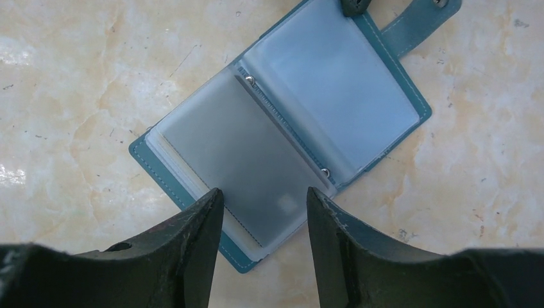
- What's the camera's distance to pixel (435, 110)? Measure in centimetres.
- 17.7 cm
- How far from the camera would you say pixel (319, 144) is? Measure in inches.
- 6.4 in
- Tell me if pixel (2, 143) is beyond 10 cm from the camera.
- yes
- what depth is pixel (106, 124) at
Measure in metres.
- 0.165 m
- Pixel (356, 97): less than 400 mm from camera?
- yes
